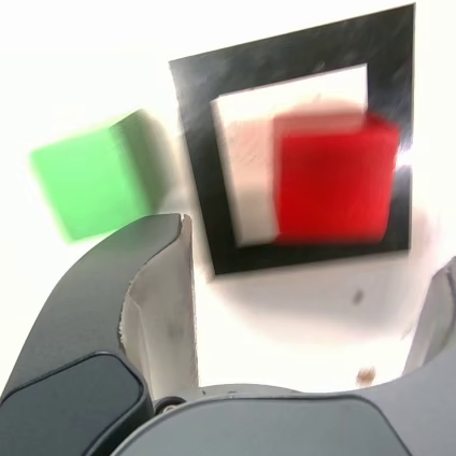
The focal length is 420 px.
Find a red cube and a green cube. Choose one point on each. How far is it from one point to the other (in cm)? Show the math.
Red cube: pixel (333, 160), depth: about 14.7 cm
Green cube: pixel (101, 177), depth: about 16.1 cm
Difference in the image plane: about 8.4 cm
Depth difference = 16.1 - 14.7 = 1.4 cm
Straight-line distance = sqrt(difference in the image plane^2 + depth difference^2) = sqrt(8.4^2 + 1.4^2) = 8.5 cm
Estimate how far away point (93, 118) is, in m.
0.19
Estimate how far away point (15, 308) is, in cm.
24.8
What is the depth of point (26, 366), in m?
0.07
